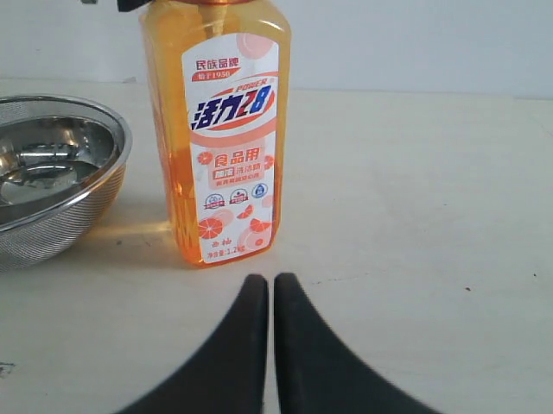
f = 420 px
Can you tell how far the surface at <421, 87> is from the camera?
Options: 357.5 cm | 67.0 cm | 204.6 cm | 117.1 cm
67.0 cm
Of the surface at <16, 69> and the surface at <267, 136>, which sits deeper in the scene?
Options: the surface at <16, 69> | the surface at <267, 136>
the surface at <16, 69>
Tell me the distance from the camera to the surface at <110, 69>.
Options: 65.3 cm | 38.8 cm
65.3 cm
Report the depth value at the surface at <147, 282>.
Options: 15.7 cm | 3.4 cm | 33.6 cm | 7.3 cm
33.6 cm
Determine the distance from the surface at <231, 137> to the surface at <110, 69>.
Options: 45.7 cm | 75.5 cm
45.7 cm
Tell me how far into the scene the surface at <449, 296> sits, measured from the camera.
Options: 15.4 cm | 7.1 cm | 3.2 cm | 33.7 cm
33.7 cm
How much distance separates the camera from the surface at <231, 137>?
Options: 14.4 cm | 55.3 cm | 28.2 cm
28.2 cm
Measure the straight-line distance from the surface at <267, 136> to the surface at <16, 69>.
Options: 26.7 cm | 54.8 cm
54.8 cm
